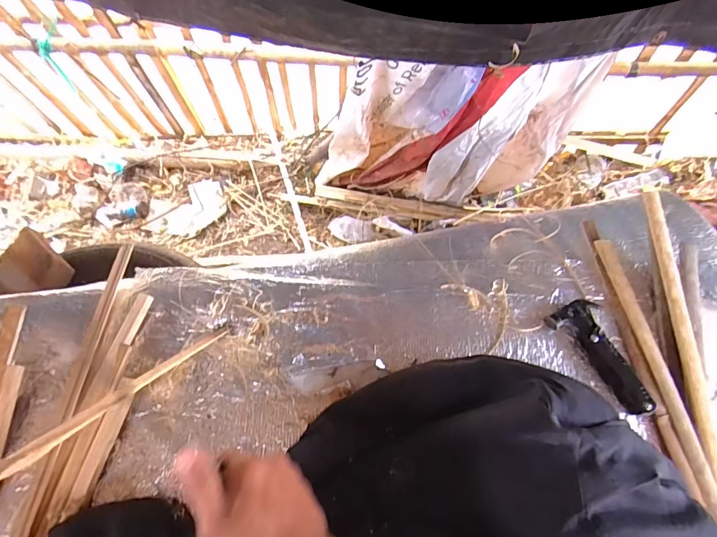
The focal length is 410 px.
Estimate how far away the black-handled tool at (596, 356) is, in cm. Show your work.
Edge pixels: (562, 306), (656, 407)
Actual span across the line of sight ~ 18.0 cm
Span in pixels = sqrt((656 - 562)**2 + (407 - 306)**2) = 138 px
Depth = focal length * actual span / span in pixels = 410 * 18.0 / 138 = 53.5 cm
